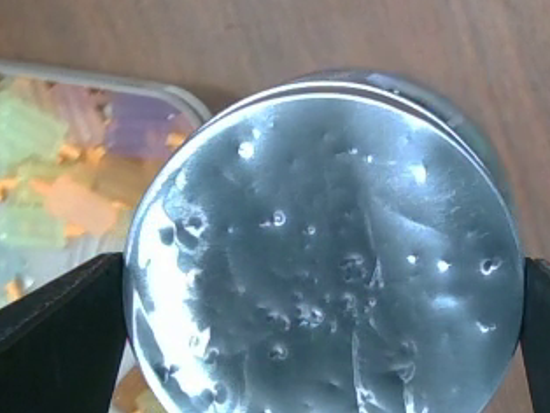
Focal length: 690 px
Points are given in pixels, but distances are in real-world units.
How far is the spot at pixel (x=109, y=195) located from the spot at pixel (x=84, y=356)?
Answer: Somewhere around 14.6 centimeters.
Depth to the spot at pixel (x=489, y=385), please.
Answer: It's about 12.9 centimeters away.
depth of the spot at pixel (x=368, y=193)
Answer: 12.5 centimeters from the camera.
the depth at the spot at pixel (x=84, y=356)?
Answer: The depth is 12.7 centimeters.
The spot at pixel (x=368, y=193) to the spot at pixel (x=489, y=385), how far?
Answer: Approximately 4.4 centimeters.
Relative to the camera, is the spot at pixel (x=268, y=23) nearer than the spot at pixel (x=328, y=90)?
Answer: Nope.
